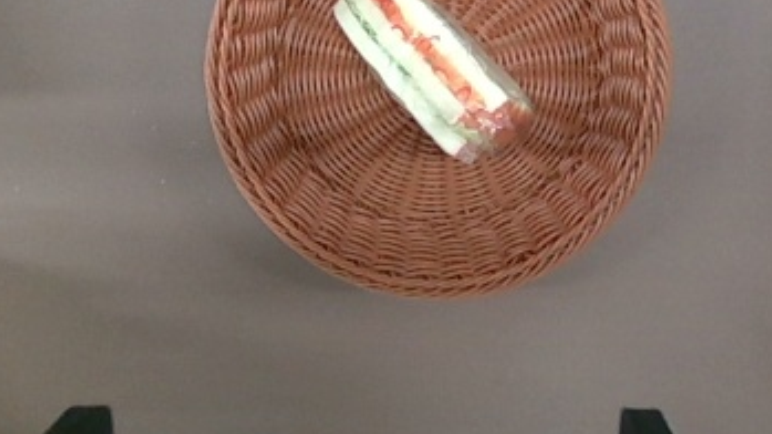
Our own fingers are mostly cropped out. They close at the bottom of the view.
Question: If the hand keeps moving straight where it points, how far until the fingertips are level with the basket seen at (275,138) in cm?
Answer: It's 42.2 cm.

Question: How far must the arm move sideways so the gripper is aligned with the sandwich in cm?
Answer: Something like 1.2 cm to the right.

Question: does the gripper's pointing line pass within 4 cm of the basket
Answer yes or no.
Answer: No.

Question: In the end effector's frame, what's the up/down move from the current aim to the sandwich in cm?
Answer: Just 4.7 cm up.

